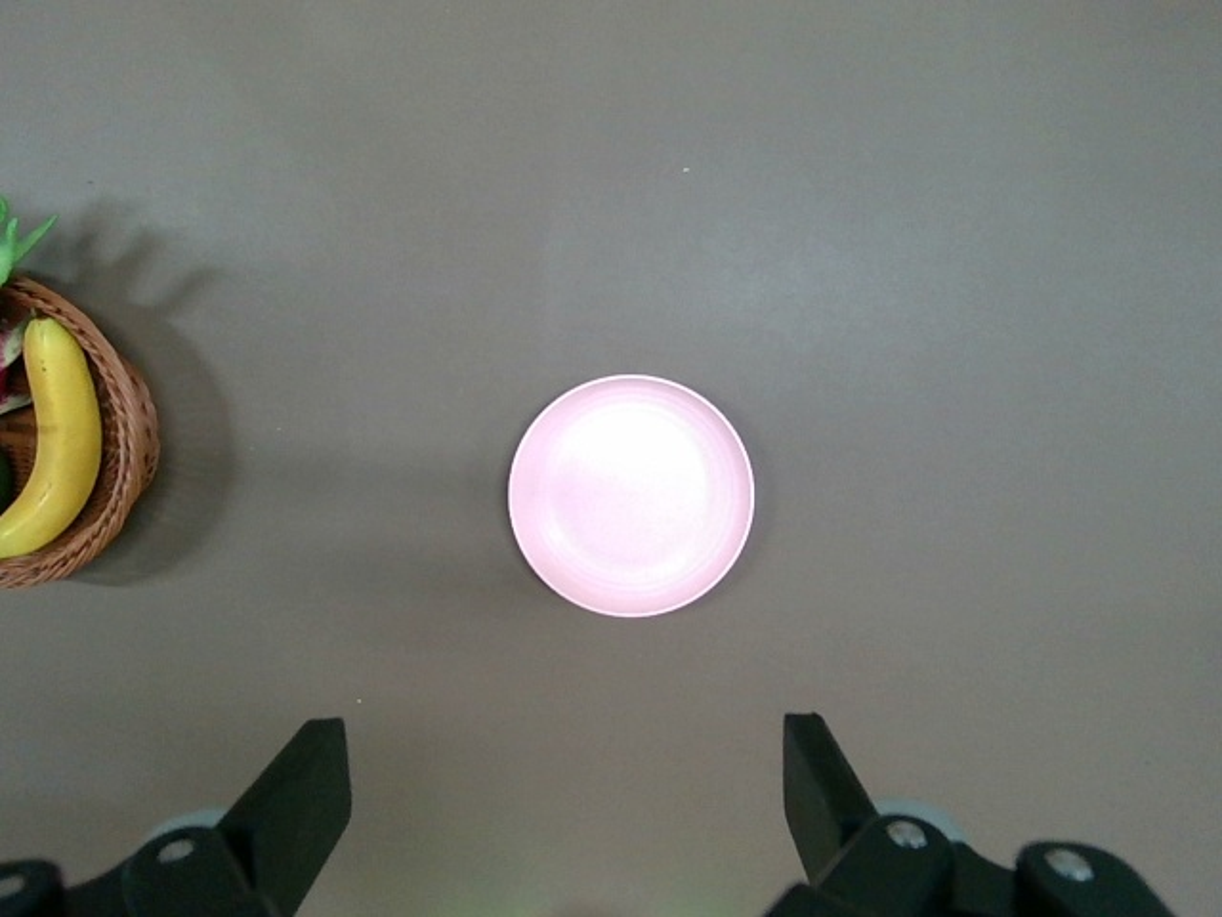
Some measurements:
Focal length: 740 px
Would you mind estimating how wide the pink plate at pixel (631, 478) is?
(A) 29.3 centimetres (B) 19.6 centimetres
B
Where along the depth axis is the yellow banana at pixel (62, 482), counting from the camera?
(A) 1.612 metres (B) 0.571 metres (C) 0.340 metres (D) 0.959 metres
B
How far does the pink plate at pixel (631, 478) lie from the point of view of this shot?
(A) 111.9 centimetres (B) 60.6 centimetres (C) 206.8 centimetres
B
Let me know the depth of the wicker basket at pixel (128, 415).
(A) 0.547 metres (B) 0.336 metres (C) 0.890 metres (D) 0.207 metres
A
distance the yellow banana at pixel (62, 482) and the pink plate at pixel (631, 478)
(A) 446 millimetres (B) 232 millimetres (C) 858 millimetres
A
